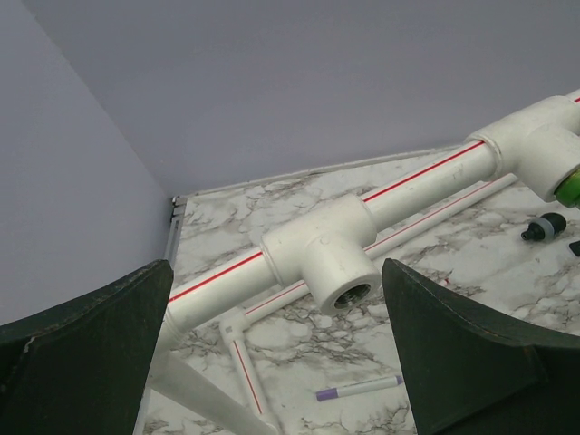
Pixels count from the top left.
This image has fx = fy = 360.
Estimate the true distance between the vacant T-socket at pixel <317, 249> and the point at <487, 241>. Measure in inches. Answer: 20.6
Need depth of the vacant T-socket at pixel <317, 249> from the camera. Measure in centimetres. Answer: 18.8
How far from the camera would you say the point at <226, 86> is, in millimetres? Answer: 642
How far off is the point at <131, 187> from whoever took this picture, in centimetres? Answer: 72.0
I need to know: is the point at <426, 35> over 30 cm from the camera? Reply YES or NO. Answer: YES
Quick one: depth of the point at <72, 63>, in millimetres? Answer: 594
